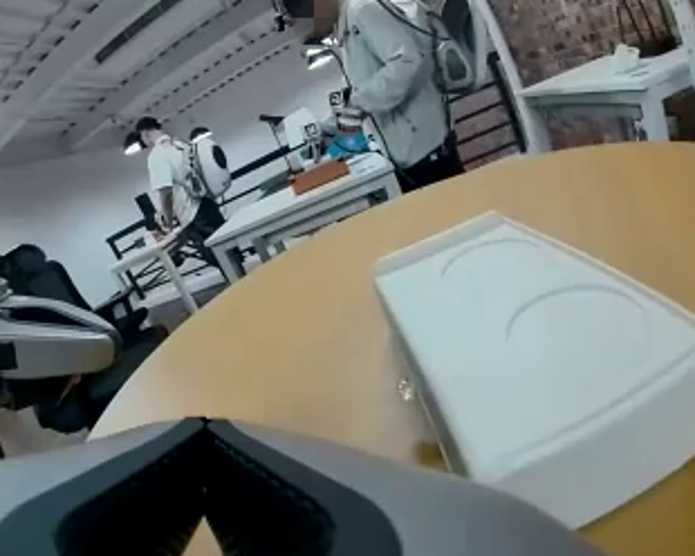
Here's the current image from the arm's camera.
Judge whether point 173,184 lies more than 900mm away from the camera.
Yep
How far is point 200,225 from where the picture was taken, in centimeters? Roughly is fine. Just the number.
219
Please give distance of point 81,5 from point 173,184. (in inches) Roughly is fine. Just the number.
73
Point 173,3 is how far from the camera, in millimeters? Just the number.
2453
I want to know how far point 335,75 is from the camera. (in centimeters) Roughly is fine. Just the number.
448
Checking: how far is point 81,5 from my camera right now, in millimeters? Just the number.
1656
